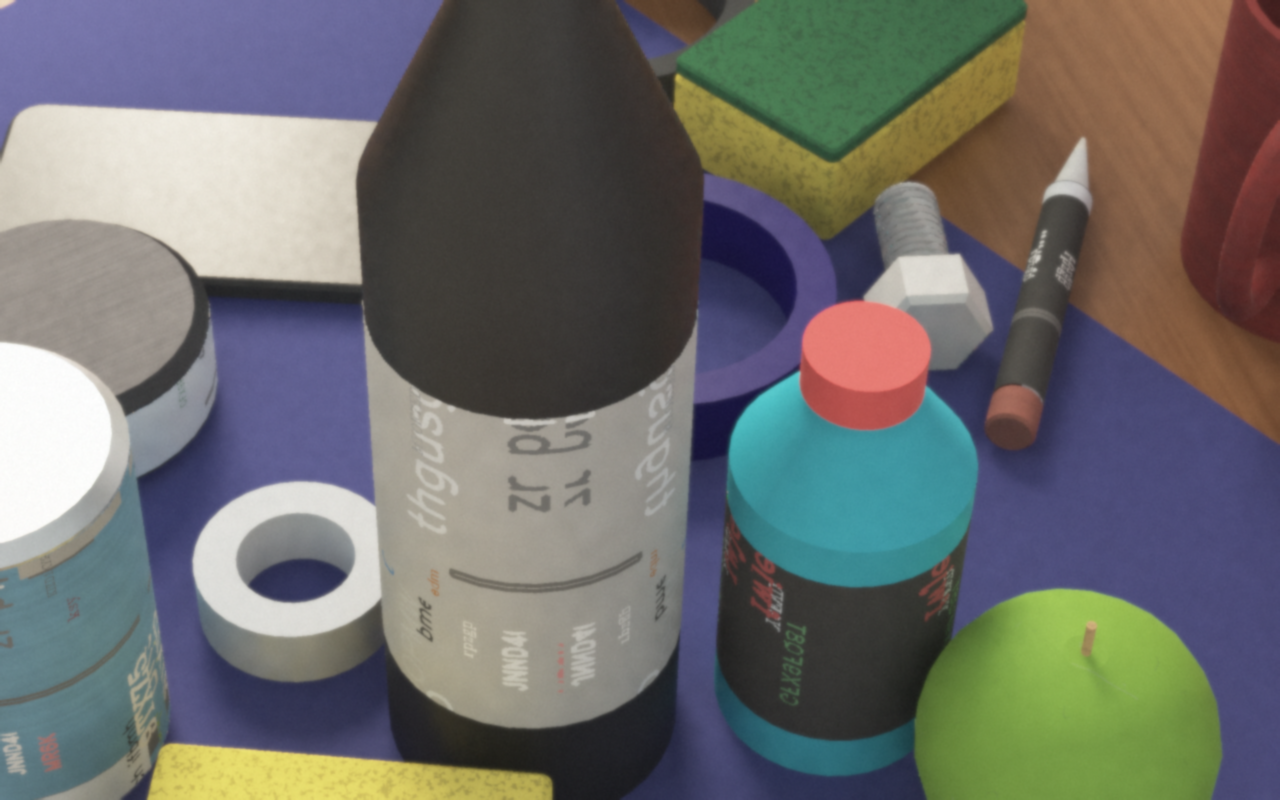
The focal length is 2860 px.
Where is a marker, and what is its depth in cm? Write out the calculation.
Pixel: (1041, 308)
Endpoints: (1021, 287), (1068, 299)
Span in pixels = √((1068 − 1021)² + (299 − 287)²) = 49 px
Real span ≈ 1.4 cm
Depth = focal length × real span ÷ span in pixels = 2860 × 1.4 ÷ 49 = 81.7 cm
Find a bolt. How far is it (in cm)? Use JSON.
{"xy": [927, 276], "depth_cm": 83.0}
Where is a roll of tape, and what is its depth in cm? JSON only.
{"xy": [291, 627], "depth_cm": 74.9}
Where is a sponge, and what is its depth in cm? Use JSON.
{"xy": [844, 94], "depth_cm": 87.4}
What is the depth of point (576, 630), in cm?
67.7
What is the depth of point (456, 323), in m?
0.606
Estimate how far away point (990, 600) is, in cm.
78.6
